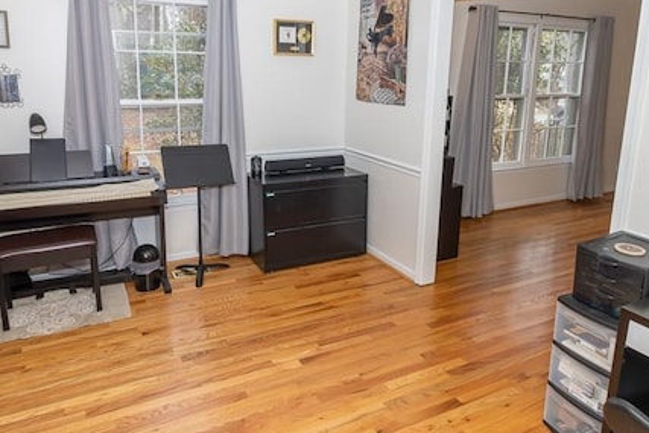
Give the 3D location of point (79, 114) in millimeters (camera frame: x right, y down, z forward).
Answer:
(-1721, -717, 3294)

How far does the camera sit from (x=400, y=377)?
264cm

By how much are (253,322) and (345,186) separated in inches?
55.6

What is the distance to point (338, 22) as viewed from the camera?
412 centimetres

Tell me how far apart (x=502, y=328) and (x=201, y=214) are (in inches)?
88.8

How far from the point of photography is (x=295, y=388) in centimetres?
253

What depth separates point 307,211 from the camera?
390cm

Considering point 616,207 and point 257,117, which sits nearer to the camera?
point 616,207

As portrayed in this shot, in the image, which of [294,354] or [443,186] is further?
[443,186]

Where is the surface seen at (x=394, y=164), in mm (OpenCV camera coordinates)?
(544, -413, 3820)

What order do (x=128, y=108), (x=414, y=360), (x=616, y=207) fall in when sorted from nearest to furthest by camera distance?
1. (x=616, y=207)
2. (x=414, y=360)
3. (x=128, y=108)

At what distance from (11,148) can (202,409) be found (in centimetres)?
229

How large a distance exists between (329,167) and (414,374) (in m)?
2.02

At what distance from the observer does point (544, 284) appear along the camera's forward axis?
3795 mm

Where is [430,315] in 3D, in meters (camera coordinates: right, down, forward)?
(0.69, 0.64, 3.29)

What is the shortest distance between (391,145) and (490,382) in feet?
6.18

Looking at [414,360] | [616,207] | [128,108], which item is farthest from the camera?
[128,108]

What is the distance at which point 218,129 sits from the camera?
3.77 meters

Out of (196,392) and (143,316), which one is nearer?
(196,392)

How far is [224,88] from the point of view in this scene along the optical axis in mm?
3684

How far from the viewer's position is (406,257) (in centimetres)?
385

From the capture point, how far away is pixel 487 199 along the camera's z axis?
549 cm

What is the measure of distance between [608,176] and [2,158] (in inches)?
266
